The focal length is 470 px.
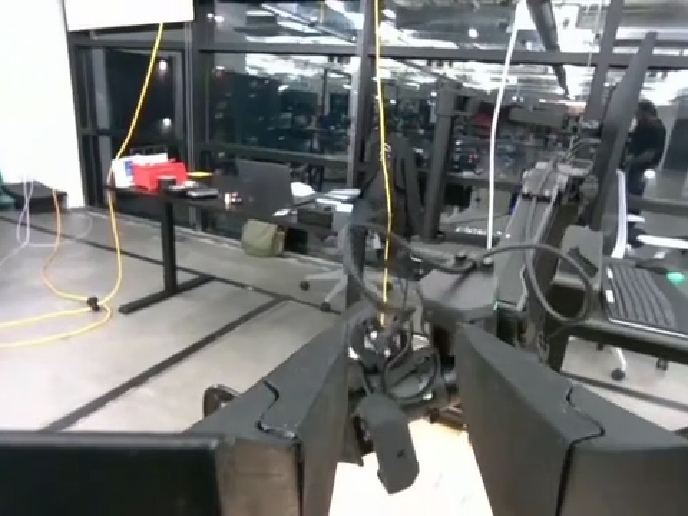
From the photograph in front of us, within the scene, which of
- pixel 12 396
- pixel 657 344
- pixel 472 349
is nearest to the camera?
pixel 472 349

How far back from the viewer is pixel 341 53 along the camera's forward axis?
11.527 ft

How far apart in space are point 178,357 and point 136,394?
328 mm

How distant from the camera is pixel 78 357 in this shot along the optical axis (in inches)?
92.40

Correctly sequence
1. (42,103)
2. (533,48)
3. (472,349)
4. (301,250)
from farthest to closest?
(42,103) > (301,250) > (533,48) > (472,349)

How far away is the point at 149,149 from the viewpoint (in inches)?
174.10

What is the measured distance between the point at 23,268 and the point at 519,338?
3831 mm

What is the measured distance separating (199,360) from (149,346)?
31.1 centimetres

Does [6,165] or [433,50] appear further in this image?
[6,165]

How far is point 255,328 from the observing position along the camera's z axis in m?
2.776

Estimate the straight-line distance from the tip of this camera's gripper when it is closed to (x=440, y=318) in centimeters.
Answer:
27.9

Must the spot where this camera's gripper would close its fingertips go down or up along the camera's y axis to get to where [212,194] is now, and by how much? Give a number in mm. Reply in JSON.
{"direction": "up", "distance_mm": 357}

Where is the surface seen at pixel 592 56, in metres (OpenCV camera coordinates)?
(1.605, -1.299, 2.930)

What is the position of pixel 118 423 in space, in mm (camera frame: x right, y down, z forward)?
(-928, 682, 1917)

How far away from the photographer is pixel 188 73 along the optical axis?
4089 mm

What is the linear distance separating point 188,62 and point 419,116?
6.903 ft

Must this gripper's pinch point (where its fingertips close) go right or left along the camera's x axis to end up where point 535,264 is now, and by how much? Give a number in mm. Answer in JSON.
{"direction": "right", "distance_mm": 180}

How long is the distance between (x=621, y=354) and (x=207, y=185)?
2632mm

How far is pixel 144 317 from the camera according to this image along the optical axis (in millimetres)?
2790

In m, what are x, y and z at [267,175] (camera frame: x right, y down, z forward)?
(-0.385, -0.414, 2.356)

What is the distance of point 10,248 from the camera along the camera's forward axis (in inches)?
145.30

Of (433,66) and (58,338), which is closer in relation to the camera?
(58,338)

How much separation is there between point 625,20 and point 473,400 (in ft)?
11.946

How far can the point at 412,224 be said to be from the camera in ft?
9.197

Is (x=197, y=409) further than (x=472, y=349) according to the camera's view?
Yes

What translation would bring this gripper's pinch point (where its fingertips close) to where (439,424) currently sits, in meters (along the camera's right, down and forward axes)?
(0.139, 0.247, 0.625)

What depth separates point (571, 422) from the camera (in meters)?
0.061
